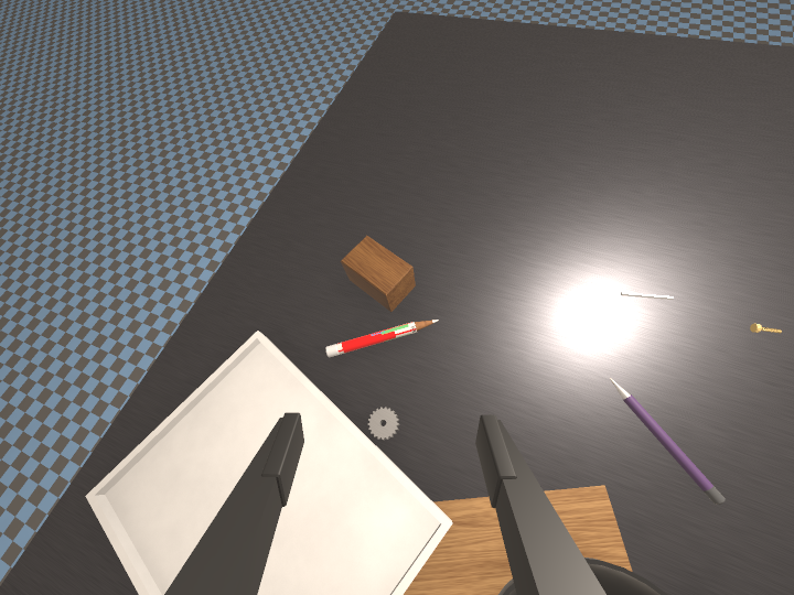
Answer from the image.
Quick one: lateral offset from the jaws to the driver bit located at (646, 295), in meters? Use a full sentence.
Taken left-right from the claw, the driver bit located at (646, 295) is located 0.30 m right.
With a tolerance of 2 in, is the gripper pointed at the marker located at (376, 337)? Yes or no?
no
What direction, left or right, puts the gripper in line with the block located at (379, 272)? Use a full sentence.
Measured against the claw, the block located at (379, 272) lies left.
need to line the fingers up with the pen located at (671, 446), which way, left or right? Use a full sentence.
Compared with the jaws, the pen located at (671, 446) is off to the right.
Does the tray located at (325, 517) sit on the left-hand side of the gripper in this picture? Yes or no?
yes
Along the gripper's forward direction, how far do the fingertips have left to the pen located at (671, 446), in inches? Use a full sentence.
The pen located at (671, 446) lies ahead of the gripper tips, along the gripper axis, by 6 in.
